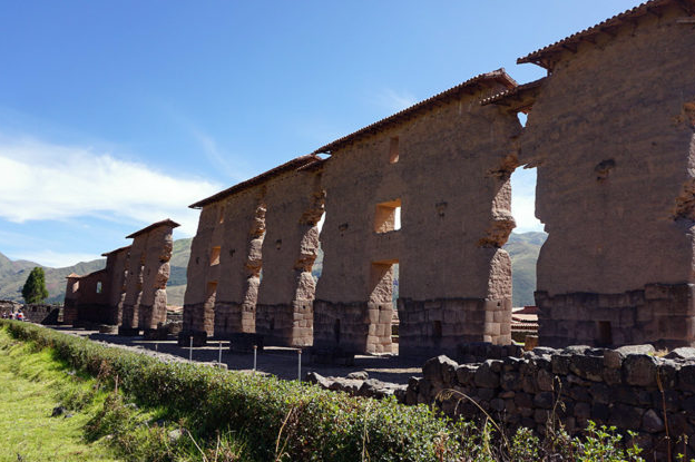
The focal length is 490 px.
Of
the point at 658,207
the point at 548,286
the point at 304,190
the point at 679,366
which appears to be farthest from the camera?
the point at 304,190

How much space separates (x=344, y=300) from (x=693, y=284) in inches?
486

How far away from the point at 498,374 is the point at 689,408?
2414mm

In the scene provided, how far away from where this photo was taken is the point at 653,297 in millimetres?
10241

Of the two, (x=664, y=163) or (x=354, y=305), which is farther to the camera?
(x=354, y=305)

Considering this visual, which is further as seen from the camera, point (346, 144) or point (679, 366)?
point (346, 144)

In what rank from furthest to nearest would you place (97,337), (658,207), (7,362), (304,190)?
(97,337), (304,190), (7,362), (658,207)

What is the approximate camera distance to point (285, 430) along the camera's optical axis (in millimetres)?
5844

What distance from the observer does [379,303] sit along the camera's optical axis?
61.7 feet

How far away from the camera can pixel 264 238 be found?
25.9 m

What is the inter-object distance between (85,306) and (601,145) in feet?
157

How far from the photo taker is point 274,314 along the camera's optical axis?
2413cm

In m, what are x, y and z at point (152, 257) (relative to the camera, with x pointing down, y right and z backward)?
(2.07, -14.94, -37.99)

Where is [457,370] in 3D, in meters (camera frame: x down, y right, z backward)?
(2.15, 1.70, -7.48)

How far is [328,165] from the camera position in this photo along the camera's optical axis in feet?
73.0

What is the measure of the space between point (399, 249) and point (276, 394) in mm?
11643

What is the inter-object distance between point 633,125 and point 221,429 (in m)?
10.8

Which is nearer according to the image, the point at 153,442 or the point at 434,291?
the point at 153,442

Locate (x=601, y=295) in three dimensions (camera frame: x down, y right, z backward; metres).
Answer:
(1.51, 5.93, -11.21)

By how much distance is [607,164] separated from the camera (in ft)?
37.5

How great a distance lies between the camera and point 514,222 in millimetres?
14405

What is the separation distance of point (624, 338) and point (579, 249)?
90.4 inches

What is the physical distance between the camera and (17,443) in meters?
8.07
